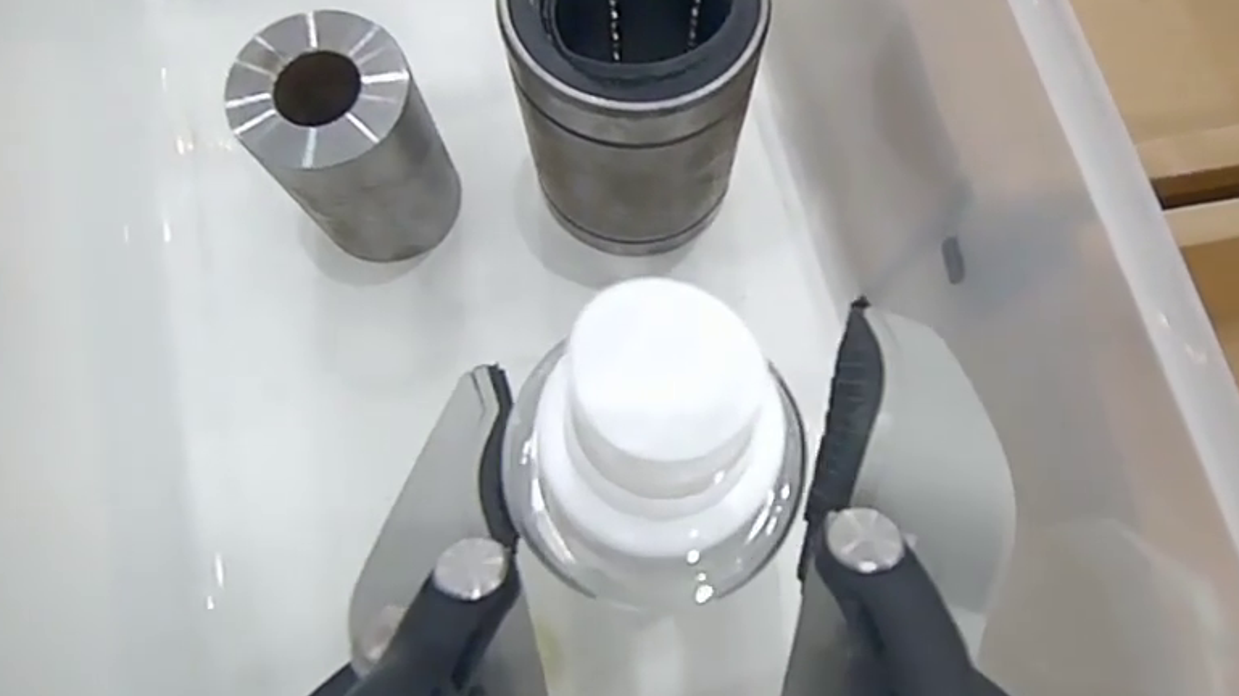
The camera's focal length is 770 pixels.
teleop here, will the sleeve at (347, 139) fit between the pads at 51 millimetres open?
Yes

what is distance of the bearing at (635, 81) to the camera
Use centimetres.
13.9 centimetres

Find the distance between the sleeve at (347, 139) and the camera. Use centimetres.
15.5 centimetres

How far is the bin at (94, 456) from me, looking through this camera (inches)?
7.3 inches

